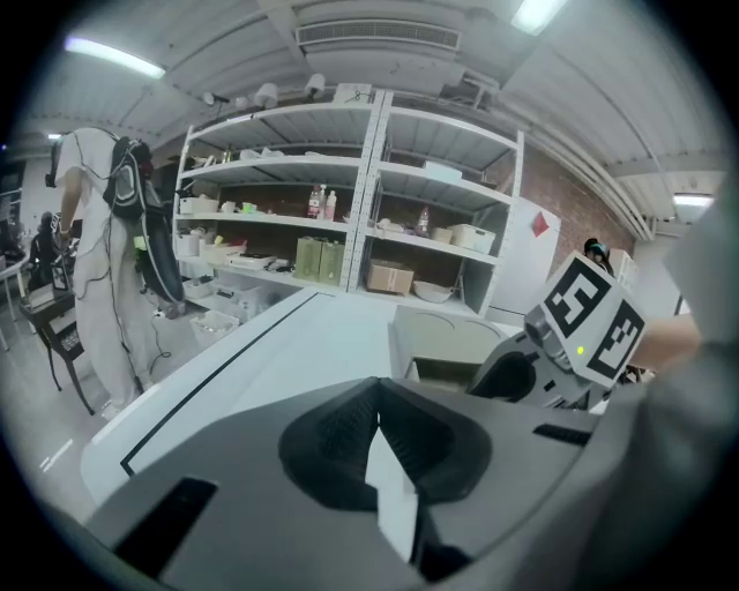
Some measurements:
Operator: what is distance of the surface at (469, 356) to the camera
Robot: 221 millimetres
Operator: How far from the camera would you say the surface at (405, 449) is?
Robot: 75 millimetres
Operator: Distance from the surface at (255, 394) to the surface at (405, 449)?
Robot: 172 millimetres
